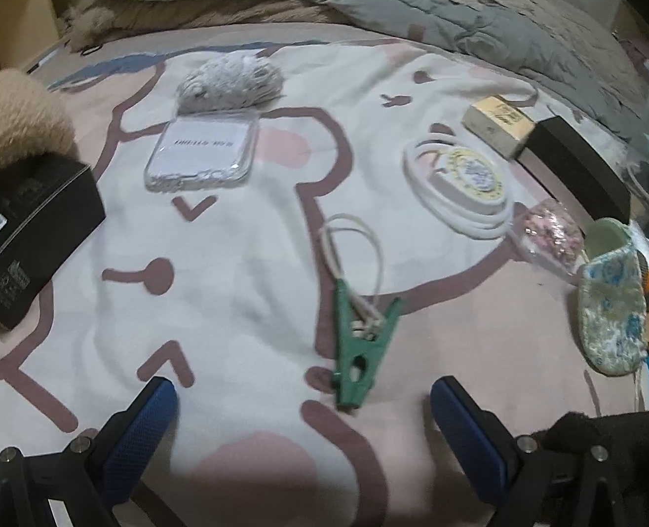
Tell me the distance from the viewpoint to pixel column 386, row 45. [mm] The camera is 236 mm from pixel column 386, row 45.
What is the true 3D distance from pixel column 151, row 480 to pixel column 386, row 45? [mm] Around 360 mm, point to point.
how far is it pixel column 411, row 104 to pixel column 131, row 224
[mm] About 225 mm.
